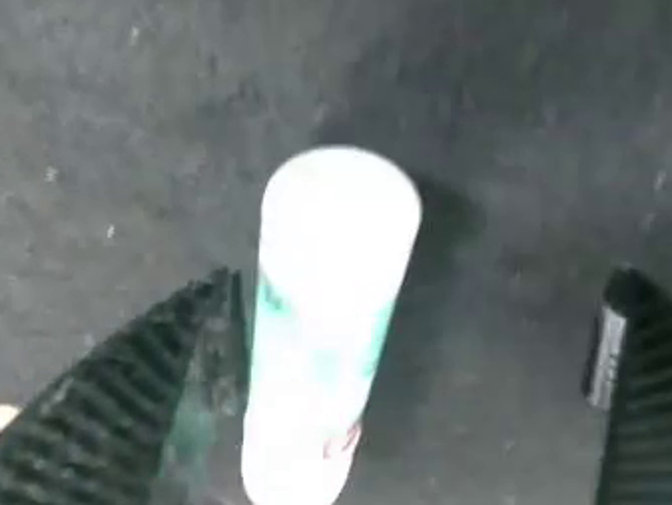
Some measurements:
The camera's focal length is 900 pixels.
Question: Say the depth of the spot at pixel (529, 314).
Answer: About 5.5 in

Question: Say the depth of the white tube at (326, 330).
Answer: About 5.0 in

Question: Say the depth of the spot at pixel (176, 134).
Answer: About 4.9 in

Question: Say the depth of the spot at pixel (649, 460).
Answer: About 3.7 in

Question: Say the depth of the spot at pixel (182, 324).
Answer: About 4.7 in

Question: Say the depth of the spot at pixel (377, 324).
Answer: About 5.2 in

